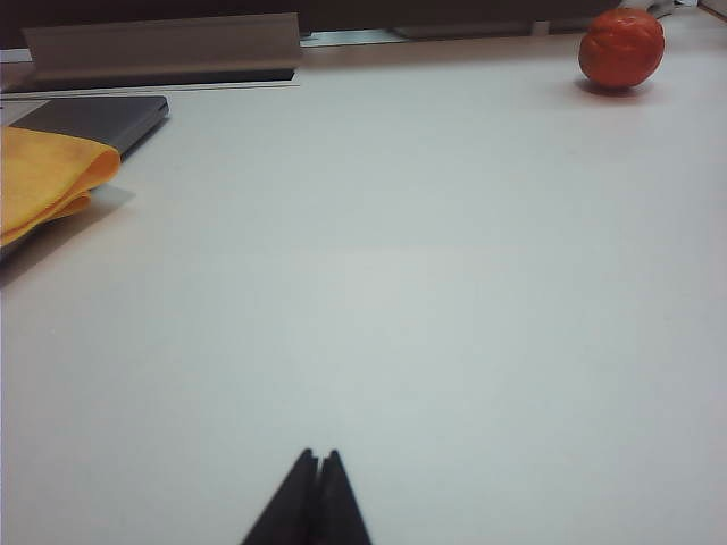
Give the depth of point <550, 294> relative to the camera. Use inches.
It's roughly 11.7 in from the lens.
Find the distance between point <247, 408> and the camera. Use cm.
Somewhere near 24.9 cm.
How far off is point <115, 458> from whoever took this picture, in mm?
The depth is 232 mm.
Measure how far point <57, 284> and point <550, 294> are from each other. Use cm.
30.7 cm or so.
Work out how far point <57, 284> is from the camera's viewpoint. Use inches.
Its depth is about 13.1 in.
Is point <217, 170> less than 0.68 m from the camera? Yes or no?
yes
